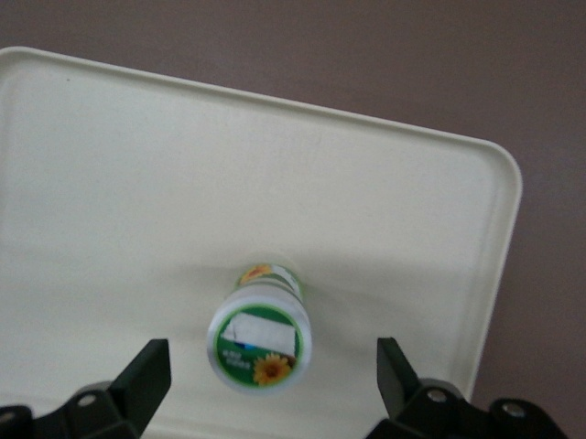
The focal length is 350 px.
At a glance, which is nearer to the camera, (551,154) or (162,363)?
(162,363)

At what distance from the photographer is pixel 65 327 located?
10.31 inches

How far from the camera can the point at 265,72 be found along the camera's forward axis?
25.1 centimetres

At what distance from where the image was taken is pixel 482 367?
0.276 m

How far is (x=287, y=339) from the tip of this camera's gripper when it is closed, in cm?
2.7

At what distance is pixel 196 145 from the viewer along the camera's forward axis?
0.830ft

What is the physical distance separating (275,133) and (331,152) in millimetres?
43

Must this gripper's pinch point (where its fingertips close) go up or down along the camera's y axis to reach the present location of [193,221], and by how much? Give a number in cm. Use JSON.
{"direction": "up", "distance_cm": 5.2}

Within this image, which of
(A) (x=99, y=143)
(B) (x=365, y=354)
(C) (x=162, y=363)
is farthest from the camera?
(B) (x=365, y=354)

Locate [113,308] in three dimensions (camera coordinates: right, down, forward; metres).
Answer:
(-0.137, 0.066, 0.262)

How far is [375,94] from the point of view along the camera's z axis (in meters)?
0.254

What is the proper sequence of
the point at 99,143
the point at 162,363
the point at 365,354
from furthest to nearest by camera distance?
the point at 365,354, the point at 99,143, the point at 162,363

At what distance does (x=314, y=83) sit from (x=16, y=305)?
0.274m

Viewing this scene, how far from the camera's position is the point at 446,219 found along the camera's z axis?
0.863ft

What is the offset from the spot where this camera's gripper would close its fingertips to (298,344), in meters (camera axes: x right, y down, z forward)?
(0.011, 0.010, 0.025)

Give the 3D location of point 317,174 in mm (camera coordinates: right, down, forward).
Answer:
(15, -33, 257)

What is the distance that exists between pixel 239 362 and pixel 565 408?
27.7 cm

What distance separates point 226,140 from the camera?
0.253 m

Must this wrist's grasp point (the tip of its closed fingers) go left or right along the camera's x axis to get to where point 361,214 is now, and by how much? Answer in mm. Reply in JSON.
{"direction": "right", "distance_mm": 57}

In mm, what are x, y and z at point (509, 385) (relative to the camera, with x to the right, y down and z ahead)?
(169, 132, 278)

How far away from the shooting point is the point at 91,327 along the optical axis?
0.262m

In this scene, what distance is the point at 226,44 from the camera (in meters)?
0.248

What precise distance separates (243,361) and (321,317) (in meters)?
0.098

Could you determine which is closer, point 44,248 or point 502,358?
point 44,248

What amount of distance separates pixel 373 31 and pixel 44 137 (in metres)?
0.247

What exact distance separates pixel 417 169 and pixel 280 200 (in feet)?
0.337

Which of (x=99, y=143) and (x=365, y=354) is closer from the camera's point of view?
(x=99, y=143)
